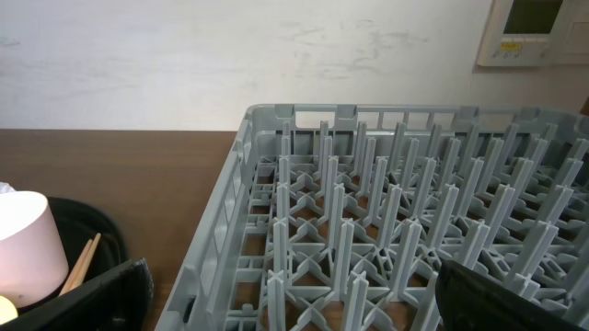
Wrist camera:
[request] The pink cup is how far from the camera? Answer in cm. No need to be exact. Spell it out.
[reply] Twenty-four centimetres
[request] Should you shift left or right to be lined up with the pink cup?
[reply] Left
